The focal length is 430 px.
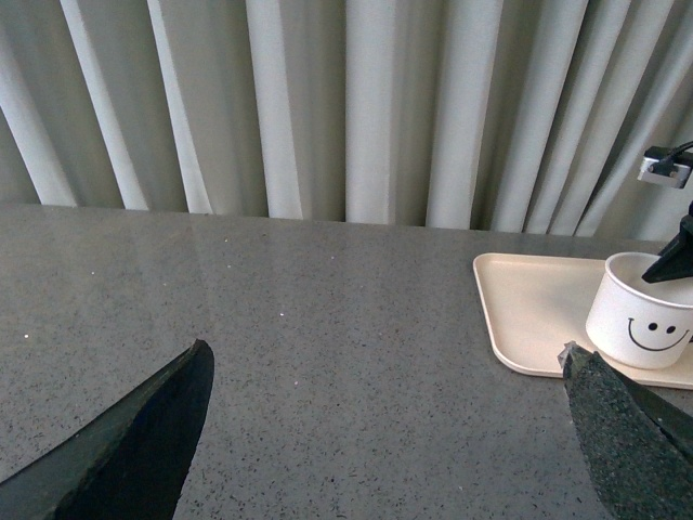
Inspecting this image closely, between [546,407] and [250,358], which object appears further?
[250,358]

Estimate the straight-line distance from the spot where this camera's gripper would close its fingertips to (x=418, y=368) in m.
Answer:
0.340

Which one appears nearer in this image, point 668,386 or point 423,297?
point 668,386

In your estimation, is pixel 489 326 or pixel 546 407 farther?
pixel 489 326

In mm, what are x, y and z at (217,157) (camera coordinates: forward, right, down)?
(672, -200, -170)

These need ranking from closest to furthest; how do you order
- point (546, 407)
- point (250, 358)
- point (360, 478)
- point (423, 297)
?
point (360, 478), point (546, 407), point (250, 358), point (423, 297)

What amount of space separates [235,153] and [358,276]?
0.989 feet

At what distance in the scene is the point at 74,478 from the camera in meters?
0.060

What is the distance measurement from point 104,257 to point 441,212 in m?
0.502

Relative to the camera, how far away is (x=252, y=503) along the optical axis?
0.310 metres

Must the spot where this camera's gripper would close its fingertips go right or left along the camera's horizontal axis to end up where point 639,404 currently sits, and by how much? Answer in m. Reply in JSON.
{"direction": "right", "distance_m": 0.044}

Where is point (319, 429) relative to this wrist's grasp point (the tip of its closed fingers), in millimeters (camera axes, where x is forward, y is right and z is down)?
(263, -31, 116)

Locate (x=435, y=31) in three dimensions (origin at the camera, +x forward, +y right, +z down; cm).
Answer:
(55.7, 11.7, -30.5)

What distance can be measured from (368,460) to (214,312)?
0.253 metres

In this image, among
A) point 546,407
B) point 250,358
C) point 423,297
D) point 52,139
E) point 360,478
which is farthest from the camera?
point 52,139

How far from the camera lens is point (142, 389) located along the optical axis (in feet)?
0.262

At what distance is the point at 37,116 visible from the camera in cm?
66.2

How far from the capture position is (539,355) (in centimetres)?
44.3

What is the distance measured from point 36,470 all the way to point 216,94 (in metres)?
0.643

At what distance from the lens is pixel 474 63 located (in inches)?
21.38

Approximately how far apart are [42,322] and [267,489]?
0.345 meters

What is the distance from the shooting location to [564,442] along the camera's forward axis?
358 mm

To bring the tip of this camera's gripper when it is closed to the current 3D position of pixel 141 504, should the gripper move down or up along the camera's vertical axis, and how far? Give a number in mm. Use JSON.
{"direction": "down", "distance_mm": 19}

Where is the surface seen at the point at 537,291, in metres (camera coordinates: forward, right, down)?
(0.537, 0.240, 0.031)

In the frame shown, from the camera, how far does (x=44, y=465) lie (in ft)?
0.205

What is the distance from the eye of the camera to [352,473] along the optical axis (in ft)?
1.087

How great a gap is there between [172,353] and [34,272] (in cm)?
28.6
